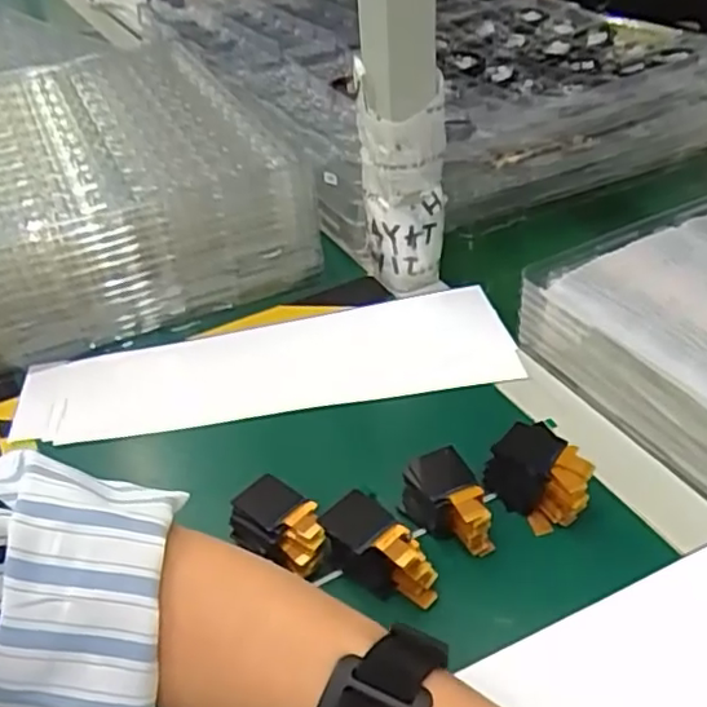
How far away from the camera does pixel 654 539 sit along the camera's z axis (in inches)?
14.99

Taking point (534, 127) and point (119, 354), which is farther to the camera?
point (534, 127)

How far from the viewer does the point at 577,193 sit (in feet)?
2.249

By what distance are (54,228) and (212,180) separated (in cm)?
11.5

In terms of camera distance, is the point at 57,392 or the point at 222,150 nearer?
the point at 57,392

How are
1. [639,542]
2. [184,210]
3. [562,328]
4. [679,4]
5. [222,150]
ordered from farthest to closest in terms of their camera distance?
[679,4] > [222,150] > [184,210] > [562,328] > [639,542]

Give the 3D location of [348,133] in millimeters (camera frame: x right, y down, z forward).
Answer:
(-3, -192, 657)

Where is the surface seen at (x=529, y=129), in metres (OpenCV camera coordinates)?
(0.157, -0.198, 0.656)

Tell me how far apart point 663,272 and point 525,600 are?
24.7 centimetres

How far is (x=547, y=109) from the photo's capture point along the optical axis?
0.670 m

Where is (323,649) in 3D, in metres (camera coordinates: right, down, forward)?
(-0.010, 0.102, 0.245)

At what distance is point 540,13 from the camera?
35.09 inches

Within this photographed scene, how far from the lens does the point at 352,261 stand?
0.640 metres

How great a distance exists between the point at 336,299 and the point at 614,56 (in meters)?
0.441

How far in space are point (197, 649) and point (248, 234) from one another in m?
0.365

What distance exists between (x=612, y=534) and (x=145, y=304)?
365mm

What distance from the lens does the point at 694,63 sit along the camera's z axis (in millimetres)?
723

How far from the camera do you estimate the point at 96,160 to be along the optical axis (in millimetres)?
598

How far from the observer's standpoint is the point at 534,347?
506 mm

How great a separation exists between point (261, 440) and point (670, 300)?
27.8cm

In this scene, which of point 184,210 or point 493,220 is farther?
point 493,220

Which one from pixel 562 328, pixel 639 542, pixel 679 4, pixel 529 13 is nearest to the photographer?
pixel 639 542

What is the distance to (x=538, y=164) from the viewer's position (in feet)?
2.164
